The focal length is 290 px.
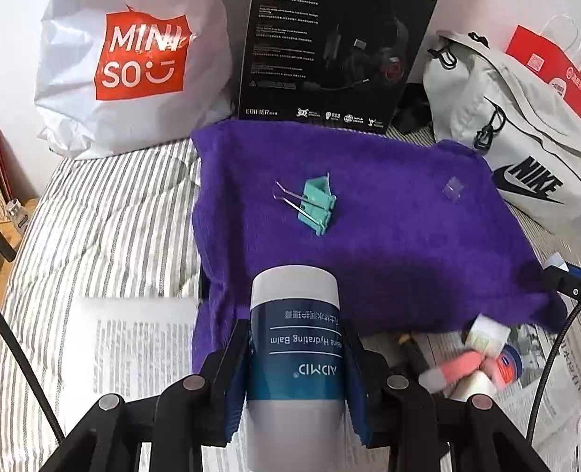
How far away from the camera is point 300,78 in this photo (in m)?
0.31

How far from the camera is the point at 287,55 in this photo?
11.15 inches

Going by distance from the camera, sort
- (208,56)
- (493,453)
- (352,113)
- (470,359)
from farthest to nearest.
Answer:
1. (352,113)
2. (208,56)
3. (470,359)
4. (493,453)

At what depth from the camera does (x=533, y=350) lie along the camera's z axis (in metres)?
0.20

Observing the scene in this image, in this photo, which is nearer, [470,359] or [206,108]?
[470,359]

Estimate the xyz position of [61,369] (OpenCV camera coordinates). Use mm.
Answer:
(-162, 90, 138)

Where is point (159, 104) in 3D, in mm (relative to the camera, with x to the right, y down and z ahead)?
(-126, -129, 238)

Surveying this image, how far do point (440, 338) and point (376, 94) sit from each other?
301 millimetres

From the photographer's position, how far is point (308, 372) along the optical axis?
3.32 inches

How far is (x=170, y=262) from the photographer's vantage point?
0.21 meters

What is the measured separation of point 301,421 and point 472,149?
387mm

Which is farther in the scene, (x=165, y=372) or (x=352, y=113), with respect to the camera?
(x=352, y=113)

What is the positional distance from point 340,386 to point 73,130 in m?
0.33

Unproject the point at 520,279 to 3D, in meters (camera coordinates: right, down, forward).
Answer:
(0.254, 0.043, 0.242)

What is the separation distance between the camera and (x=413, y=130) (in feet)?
1.35

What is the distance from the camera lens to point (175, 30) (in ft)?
0.58

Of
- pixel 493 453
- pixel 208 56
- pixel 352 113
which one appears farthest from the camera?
pixel 352 113

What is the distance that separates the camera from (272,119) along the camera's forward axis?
1.151 feet

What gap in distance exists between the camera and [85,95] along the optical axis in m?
0.20

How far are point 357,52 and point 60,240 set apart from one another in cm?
37.3

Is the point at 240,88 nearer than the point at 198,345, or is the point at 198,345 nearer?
the point at 198,345

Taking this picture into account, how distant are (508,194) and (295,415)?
1.416ft
